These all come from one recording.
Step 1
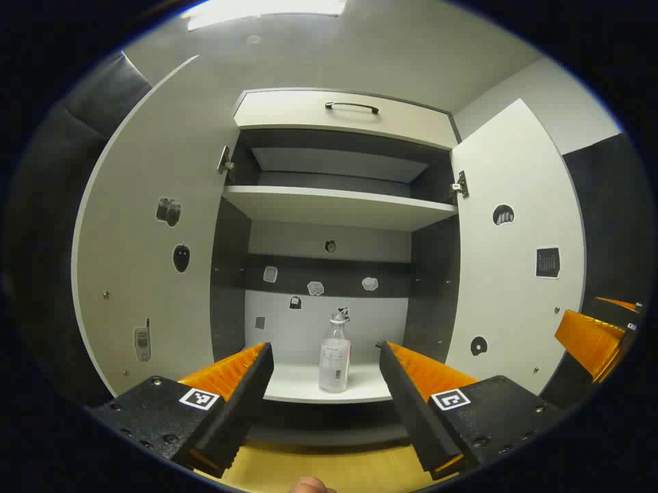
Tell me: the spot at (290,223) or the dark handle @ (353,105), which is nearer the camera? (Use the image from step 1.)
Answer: the dark handle @ (353,105)
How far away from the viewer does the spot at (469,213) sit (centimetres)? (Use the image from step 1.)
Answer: 35.9 centimetres
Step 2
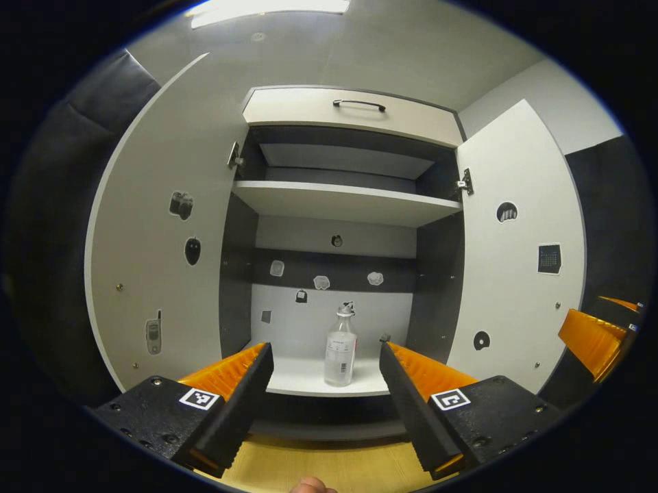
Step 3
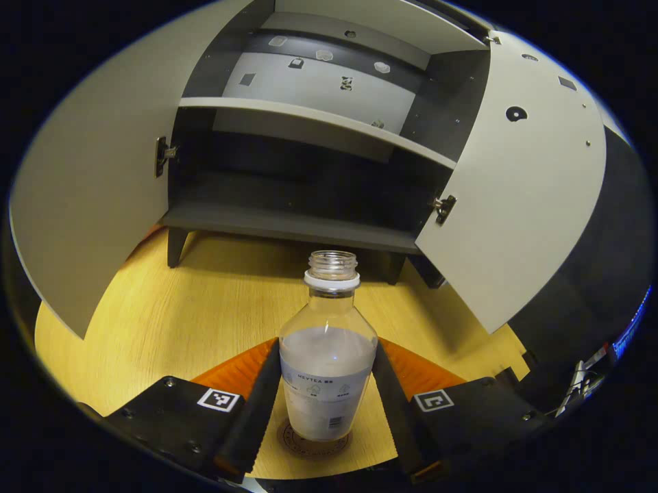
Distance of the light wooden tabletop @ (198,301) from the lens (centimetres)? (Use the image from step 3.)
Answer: 27.7 centimetres
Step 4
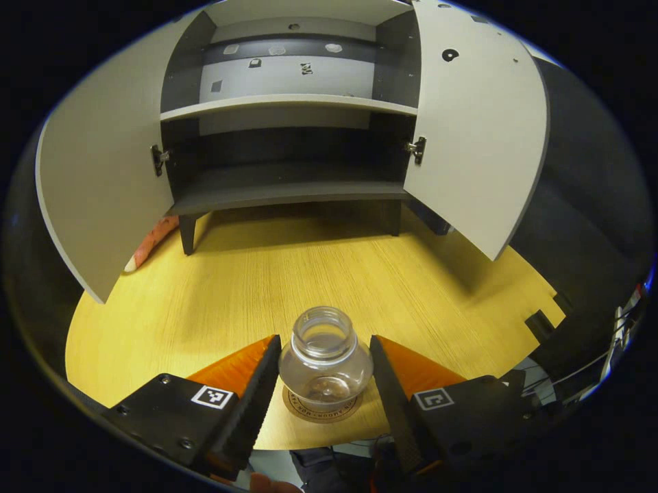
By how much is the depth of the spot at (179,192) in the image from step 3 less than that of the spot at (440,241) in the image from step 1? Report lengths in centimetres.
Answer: 17.4 centimetres
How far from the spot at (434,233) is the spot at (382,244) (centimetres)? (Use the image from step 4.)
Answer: 14.9 centimetres
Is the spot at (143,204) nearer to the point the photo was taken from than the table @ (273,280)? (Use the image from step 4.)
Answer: yep
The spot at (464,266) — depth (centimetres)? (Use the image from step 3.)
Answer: 27.8 centimetres
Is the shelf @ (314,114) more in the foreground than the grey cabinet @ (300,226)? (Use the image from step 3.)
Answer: yep
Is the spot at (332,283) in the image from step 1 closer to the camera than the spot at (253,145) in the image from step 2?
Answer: nope
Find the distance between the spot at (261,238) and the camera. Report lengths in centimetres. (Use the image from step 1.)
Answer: 62.3 centimetres
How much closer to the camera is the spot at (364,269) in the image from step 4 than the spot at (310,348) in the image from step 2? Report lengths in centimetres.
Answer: 23.9 centimetres
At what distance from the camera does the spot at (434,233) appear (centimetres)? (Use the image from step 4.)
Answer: 47.0 centimetres
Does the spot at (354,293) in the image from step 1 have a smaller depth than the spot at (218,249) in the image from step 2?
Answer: nope
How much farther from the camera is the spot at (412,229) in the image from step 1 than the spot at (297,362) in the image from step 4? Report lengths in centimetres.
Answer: 52.5 centimetres
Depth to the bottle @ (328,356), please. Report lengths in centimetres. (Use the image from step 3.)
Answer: 10.1 centimetres
